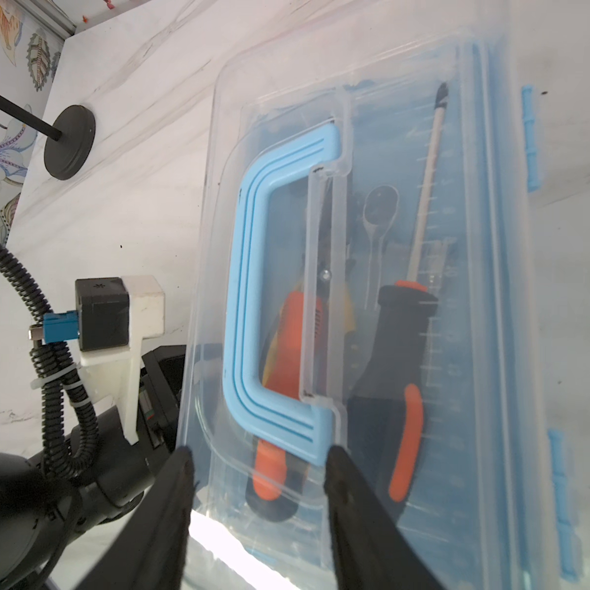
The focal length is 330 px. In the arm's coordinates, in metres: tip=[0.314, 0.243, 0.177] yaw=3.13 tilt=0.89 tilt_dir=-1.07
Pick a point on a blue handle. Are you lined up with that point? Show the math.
Blue handle: at (289, 423)
Spot straight below the gripper: (305, 444)
Gap right in the picture ≈ -0.007 m
Gap up in the picture ≈ 0.007 m
Picture right, in the arm's axes = (cos(yaw), sin(yaw)) = (cos(3.13), sin(3.13)) = (-1.000, 0.012)
Picture up, in the arm's axes = (-sin(yaw), cos(yaw)) = (-0.012, -1.000)
Move = gap right × picture right + gap up × picture up = -0.007 × (-1.000, 0.012) + 0.007 × (-0.012, -1.000) = (0.007, -0.007) m
Target = tip + move = (0.314, 0.243) + (0.007, -0.007) = (0.321, 0.236) m
Length of the move = √(0.007² + (-0.007)²) = 0.010 m
Lined up (within 0.02 m)? 0.010 < 0.02, so yes
